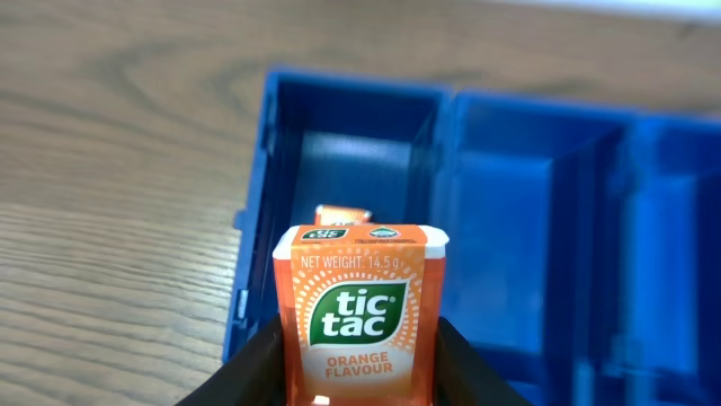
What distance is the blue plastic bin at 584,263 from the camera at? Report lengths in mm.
It's 220 mm away.

